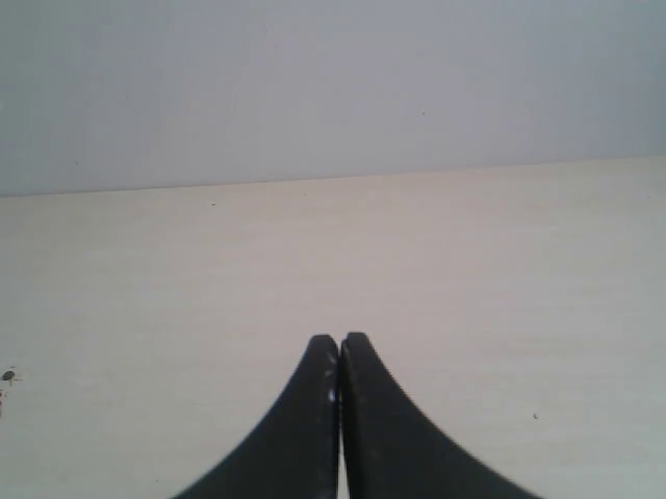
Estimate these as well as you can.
Question: At what distance from the camera does the surface at column 329, row 272 appear? No need to be exact. Answer in a sentence.
Answer: The depth is 20 inches.

Question: how far between the surface at column 110, row 263 and the surface at column 532, row 77
No need to be exact. Tell me briefly.
Answer: Looks like 21 inches.

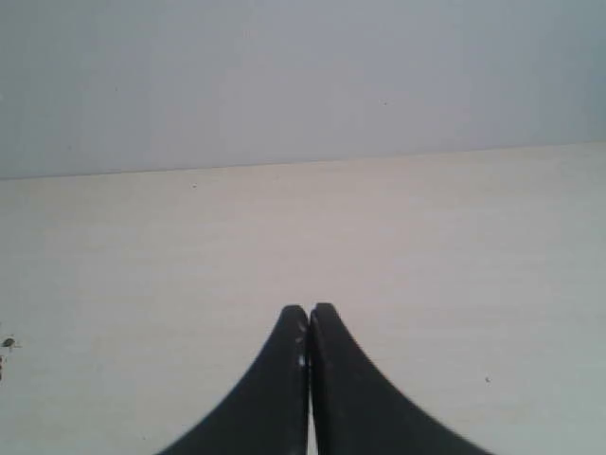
Question: At what distance from the camera does the surface at column 123, row 33 appear? No need to be exact. Answer in a sentence.
Answer: The depth is 23 inches.

Question: how far between the surface at column 123, row 33 and the surface at column 555, row 316
No need to be exact. Tell me briefly.
Answer: Looks like 22 inches.

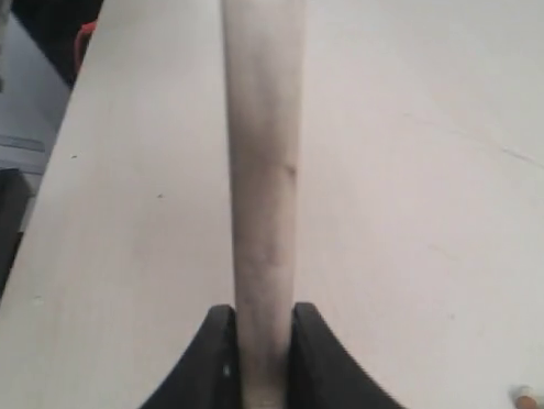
Question: At what distance from the camera does the surface at column 113, row 25 appear? No need to be exact. Answer in a sentence.
Answer: The depth is 26 inches.

Question: how far between the surface at column 186, row 269 and the surface at column 180, row 186
No need to be exact. Tell me briefly.
Answer: Looks like 3 inches.

